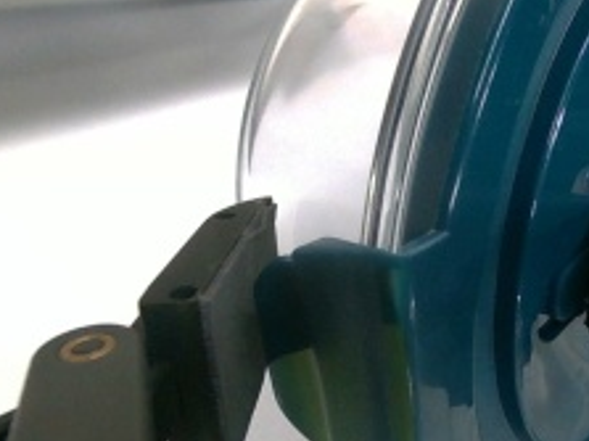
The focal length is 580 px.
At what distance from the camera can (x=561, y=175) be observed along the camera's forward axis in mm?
89

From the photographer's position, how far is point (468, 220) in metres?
0.079

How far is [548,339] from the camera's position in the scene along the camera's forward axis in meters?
0.102

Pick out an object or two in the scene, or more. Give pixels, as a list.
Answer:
- clear bowl [326,112]

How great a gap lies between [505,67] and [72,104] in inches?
7.47

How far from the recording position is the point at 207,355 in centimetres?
7.7

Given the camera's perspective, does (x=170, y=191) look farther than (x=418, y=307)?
Yes

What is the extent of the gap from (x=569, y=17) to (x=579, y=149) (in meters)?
0.022

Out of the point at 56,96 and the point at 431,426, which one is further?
the point at 56,96

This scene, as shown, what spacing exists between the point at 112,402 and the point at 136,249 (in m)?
0.163

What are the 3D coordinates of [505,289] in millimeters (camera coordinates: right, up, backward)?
(33, -11, -86)

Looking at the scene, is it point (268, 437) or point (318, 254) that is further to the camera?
point (268, 437)

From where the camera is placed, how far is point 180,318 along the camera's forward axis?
0.252 feet

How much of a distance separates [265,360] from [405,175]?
1.52 inches

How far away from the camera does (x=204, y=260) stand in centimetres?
8.8

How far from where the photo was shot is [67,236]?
0.703ft

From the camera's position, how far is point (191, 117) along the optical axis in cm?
25.5

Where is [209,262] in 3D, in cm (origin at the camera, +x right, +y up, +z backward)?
(-1.2, -0.6, -8.7)
